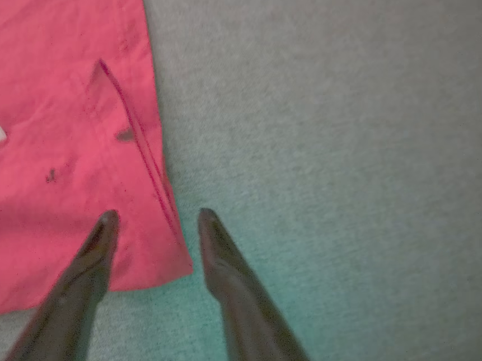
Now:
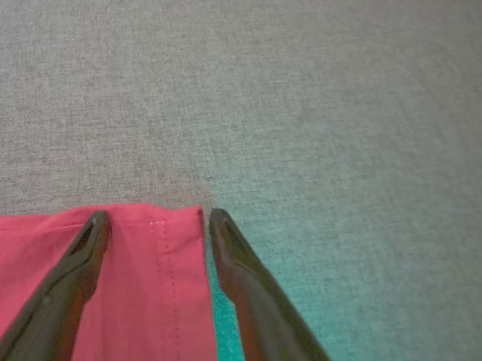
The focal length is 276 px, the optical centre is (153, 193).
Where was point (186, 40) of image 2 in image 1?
out of view
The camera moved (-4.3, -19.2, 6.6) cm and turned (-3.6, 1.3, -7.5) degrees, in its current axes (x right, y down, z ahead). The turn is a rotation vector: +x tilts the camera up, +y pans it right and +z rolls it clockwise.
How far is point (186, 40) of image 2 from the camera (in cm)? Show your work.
Match in image 1: out of view, so can't triangulate
Estimated depth ≈ 15.4 cm
